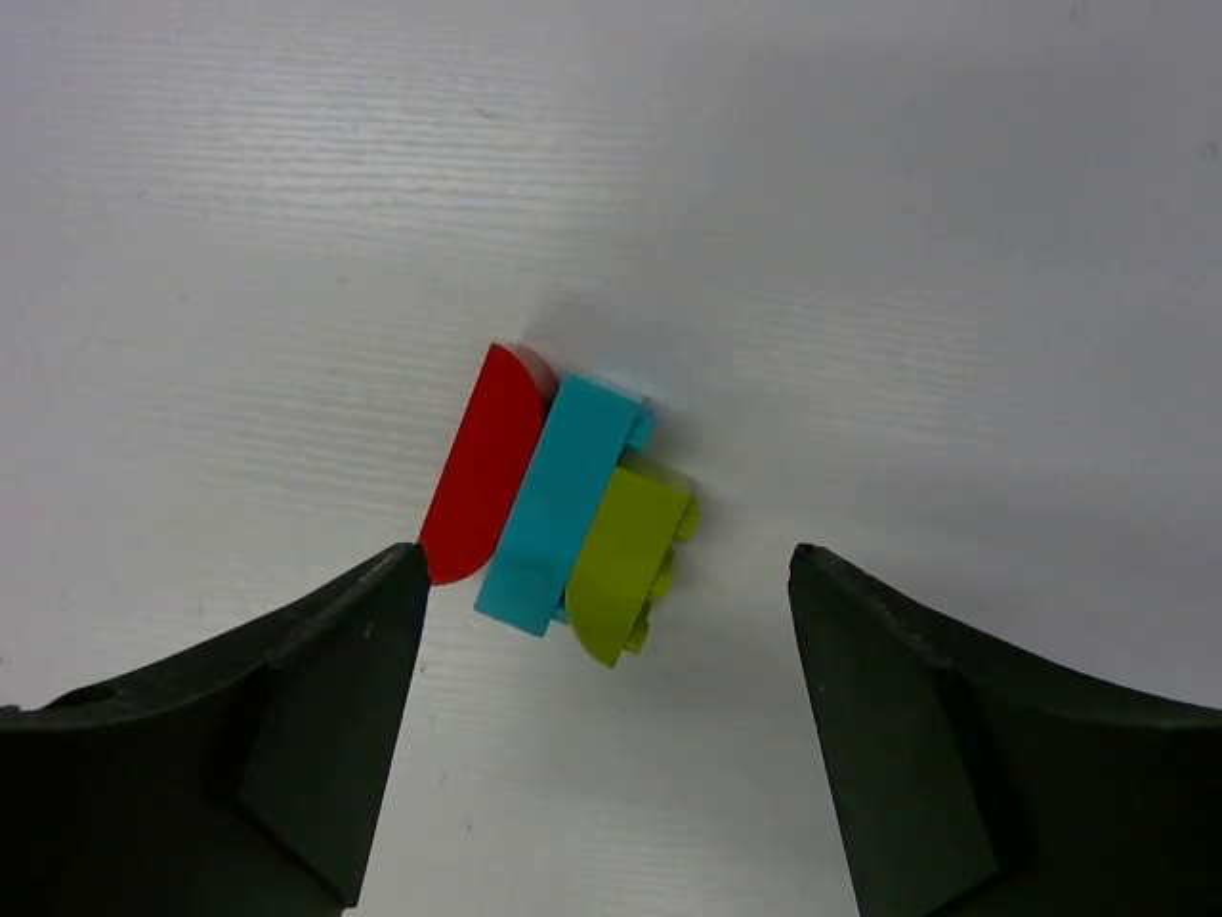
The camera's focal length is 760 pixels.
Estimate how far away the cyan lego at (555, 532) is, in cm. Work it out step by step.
Actual span ≈ 6.2 cm
Edges: (518, 626), (612, 391)
Apparent span = √((612 - 518)² + (626 - 391)²) = 253 px
Distance from the camera = focal length · actual span / apparent span = 760 · 6.2 / 253 = 18.6 cm
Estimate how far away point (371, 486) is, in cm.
21.5
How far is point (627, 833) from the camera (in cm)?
22.4
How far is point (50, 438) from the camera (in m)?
0.22
